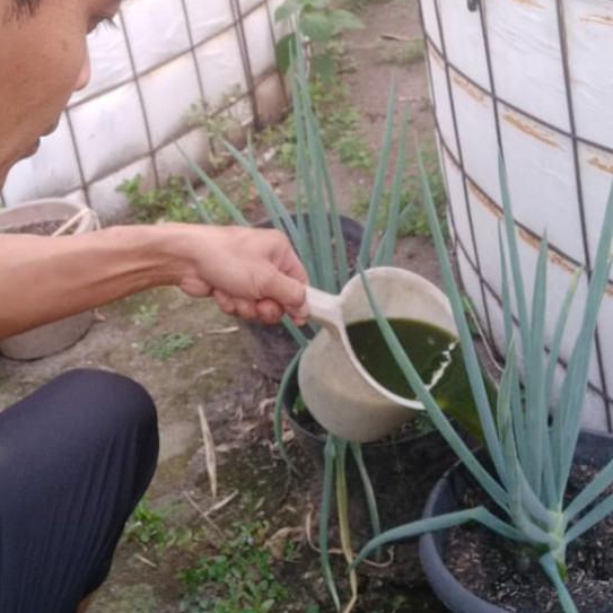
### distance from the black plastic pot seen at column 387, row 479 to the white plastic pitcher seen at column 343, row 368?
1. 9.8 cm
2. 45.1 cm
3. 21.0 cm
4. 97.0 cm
3. 21.0 cm

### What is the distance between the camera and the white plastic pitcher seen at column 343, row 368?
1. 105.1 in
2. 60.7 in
2. 60.7 in

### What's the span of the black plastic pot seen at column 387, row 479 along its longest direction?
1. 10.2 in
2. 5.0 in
1. 10.2 in

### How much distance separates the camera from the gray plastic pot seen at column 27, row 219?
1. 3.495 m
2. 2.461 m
2. 2.461 m

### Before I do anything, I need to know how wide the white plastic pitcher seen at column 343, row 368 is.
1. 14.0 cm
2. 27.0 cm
1. 14.0 cm

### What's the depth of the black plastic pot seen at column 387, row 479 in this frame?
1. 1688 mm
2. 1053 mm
1. 1688 mm

